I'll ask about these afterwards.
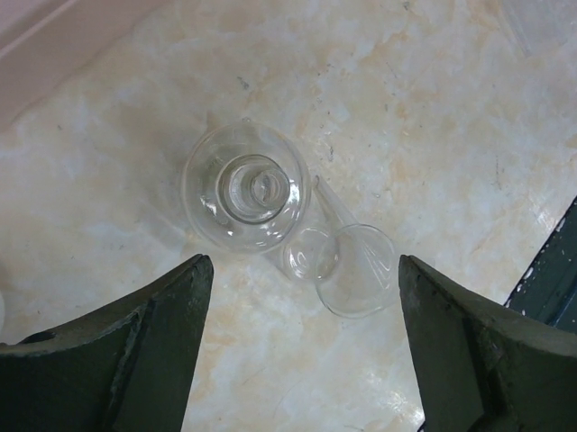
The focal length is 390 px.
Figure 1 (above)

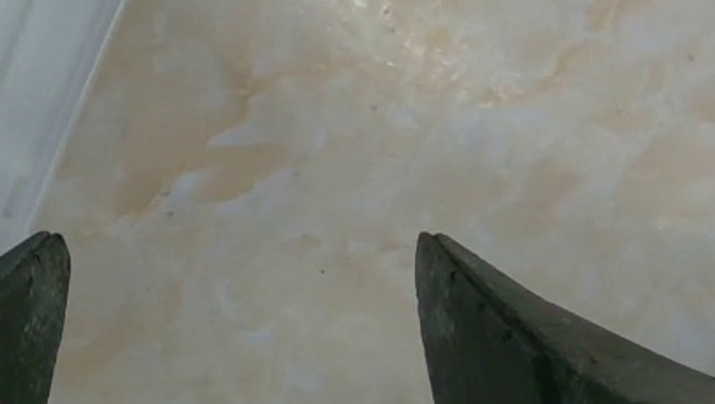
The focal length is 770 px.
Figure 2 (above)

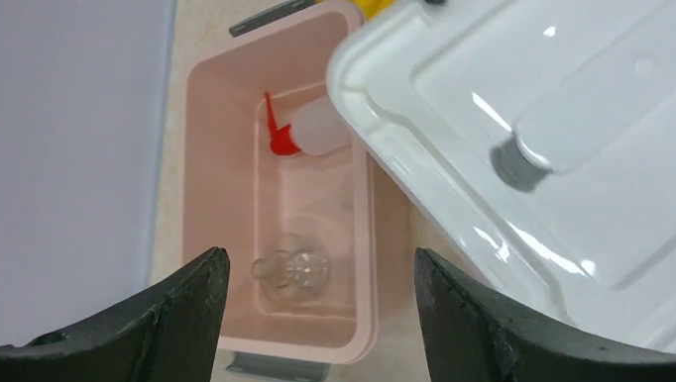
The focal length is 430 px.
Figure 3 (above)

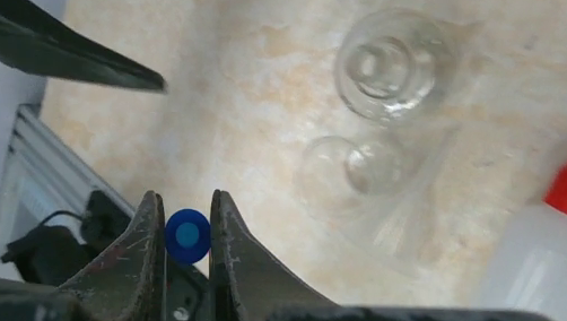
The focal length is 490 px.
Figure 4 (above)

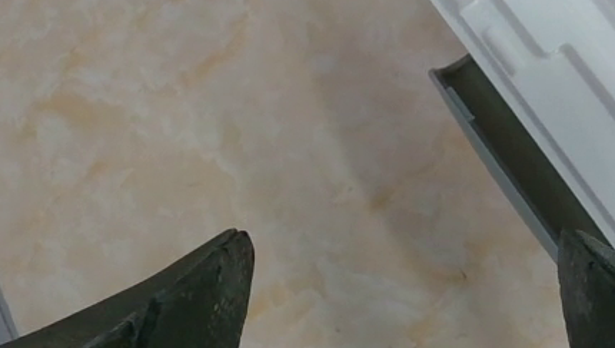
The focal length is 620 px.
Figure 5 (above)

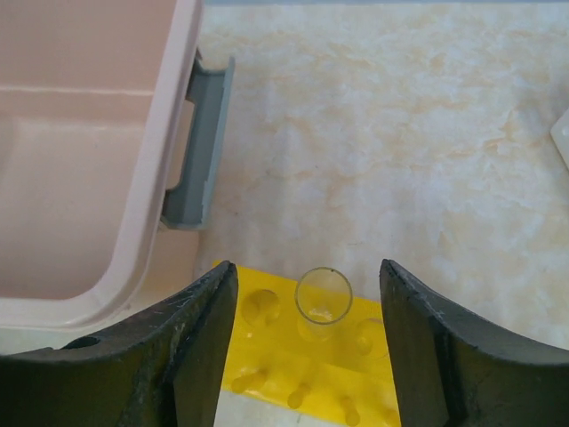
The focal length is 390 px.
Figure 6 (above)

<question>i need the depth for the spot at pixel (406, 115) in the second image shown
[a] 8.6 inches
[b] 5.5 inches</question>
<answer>a</answer>
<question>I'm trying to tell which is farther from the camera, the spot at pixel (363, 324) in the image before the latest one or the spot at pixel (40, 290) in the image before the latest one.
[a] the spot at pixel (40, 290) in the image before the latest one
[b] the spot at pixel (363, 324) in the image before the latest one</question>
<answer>a</answer>
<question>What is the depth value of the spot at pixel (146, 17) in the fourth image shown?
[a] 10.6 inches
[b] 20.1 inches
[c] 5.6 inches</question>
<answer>b</answer>
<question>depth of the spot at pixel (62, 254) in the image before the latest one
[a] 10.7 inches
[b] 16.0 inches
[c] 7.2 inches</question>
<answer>b</answer>
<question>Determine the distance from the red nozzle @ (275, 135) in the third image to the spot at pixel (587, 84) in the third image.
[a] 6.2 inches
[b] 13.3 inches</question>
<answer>b</answer>
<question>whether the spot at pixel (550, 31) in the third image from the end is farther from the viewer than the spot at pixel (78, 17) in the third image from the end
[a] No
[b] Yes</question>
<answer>a</answer>
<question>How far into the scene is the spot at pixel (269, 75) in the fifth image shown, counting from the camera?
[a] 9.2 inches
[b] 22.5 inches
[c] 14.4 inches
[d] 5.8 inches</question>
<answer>c</answer>
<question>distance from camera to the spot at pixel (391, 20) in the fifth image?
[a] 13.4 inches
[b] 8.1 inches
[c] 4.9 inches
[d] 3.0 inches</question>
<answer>a</answer>
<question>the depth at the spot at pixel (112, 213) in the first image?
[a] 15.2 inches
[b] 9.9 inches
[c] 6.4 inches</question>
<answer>b</answer>
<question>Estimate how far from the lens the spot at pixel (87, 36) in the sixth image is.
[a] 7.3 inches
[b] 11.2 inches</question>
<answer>b</answer>
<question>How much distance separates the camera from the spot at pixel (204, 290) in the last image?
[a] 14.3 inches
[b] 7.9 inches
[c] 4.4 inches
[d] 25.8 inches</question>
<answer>c</answer>
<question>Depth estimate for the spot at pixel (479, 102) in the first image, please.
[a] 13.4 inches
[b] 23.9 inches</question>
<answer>a</answer>
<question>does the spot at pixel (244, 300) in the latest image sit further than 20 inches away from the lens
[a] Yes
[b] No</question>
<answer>b</answer>
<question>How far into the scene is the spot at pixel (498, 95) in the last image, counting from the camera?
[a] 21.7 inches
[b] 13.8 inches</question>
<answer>b</answer>
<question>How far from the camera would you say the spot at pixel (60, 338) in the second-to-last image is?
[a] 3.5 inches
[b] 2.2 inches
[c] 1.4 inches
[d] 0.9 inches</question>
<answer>a</answer>
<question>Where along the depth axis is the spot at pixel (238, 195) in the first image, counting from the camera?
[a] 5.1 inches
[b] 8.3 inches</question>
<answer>b</answer>
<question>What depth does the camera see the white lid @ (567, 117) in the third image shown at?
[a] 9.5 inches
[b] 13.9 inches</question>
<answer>a</answer>
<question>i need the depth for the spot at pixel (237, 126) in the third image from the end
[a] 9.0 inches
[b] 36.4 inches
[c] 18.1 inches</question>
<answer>c</answer>
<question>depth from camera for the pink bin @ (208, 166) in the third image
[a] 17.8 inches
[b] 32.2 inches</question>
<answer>a</answer>
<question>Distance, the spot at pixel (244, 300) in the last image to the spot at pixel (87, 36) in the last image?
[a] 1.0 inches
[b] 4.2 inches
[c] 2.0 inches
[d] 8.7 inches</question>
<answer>d</answer>
